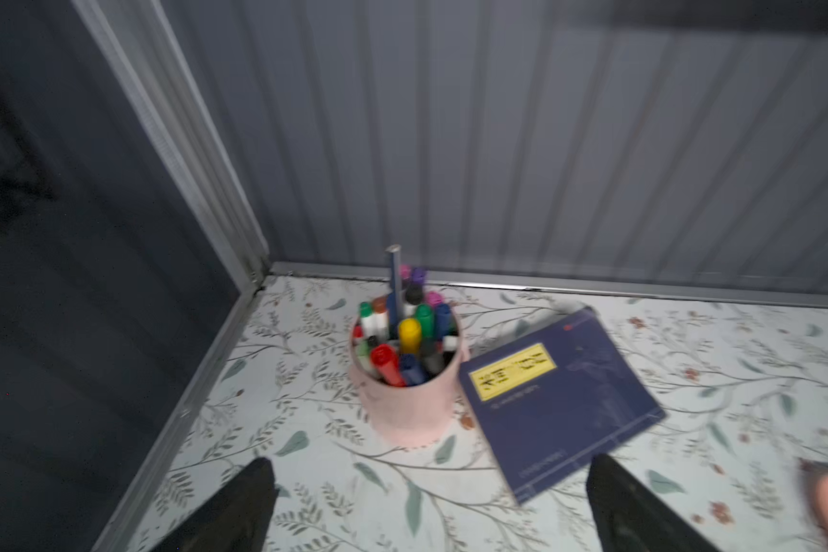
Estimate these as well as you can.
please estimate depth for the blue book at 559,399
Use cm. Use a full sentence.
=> Measured from the camera, the blue book at 559,399 is 32.8 cm away.
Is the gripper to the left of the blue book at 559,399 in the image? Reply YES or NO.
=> YES.
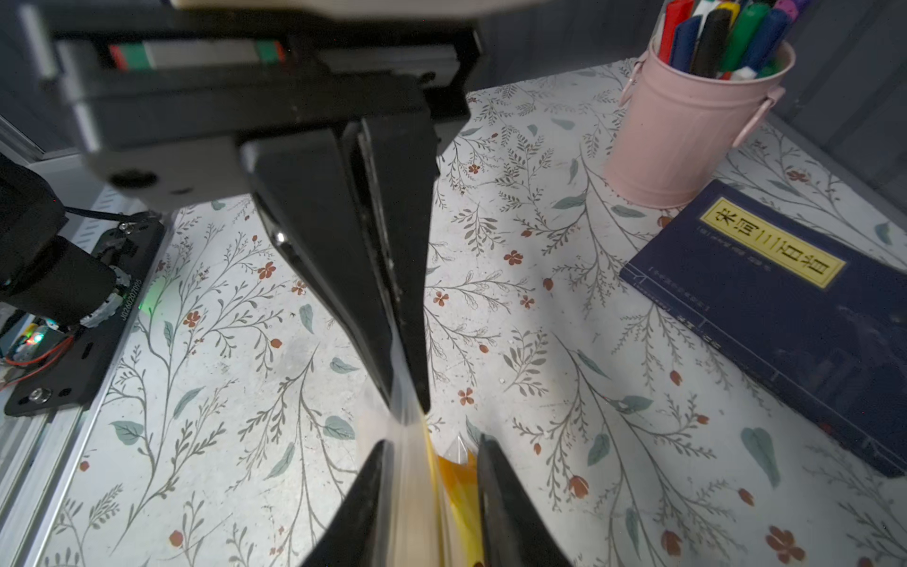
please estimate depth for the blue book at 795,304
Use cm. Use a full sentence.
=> Measured from the camera, the blue book at 795,304 is 22.8 cm away.
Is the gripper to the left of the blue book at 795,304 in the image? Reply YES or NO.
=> YES.
